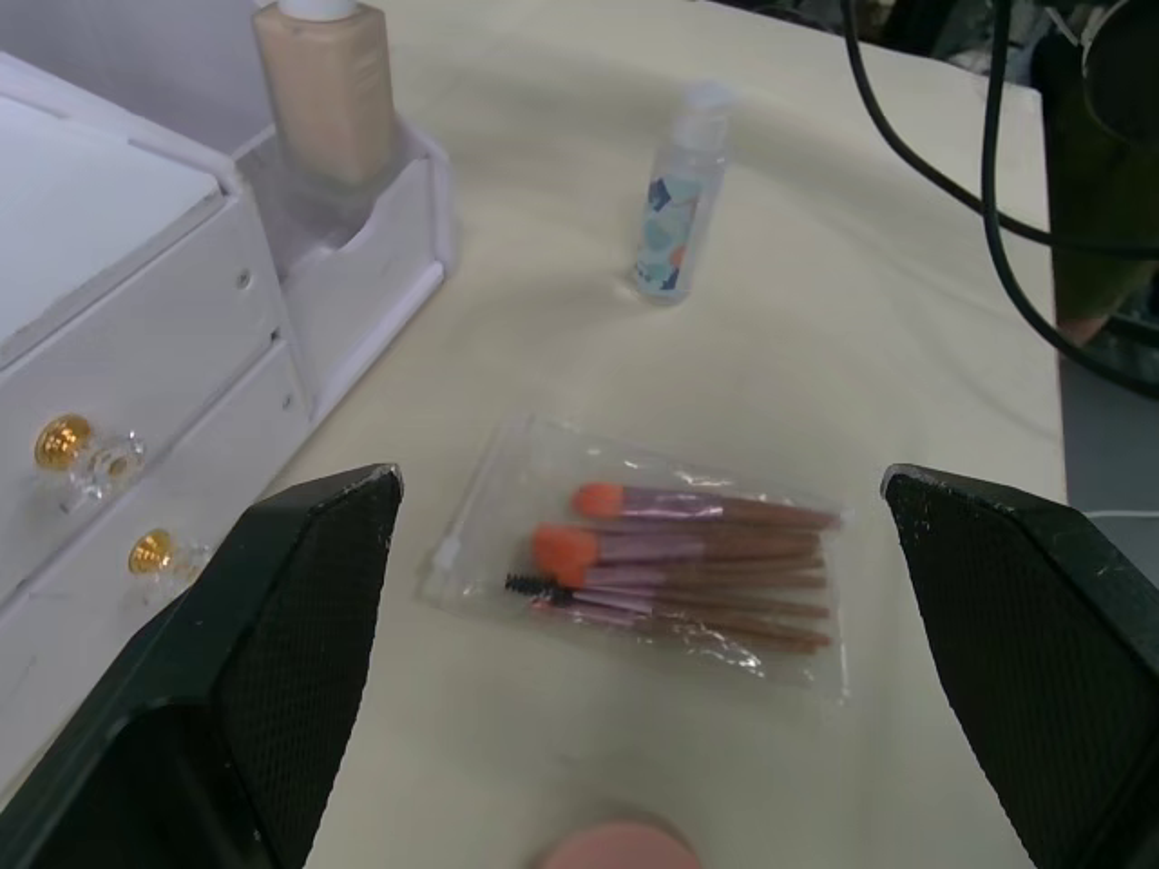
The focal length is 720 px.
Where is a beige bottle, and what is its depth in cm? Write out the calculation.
Location: (323, 46)
Endpoints: (272, 101), (389, 90)
Size in the image = sqrt((389 - 272)^2 + (101 - 90)^2) = 118 px
Physical size: about 4.3 cm
Depth = focal length * physical size / size in the image = 720 * 4.3 / 118 = 26.2 cm
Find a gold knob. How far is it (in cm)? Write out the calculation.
Location: (66, 435)
Endpoints: (41, 465), (81, 416)
Size in the image = sqrt((81 - 41)^2 + (465 - 416)^2) = 63 px
Physical size: about 1.4 cm
Depth = focal length * physical size / size in the image = 720 * 1.4 / 63 = 16.0 cm
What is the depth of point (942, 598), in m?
0.086
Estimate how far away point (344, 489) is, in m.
0.083
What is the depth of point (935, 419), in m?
0.333
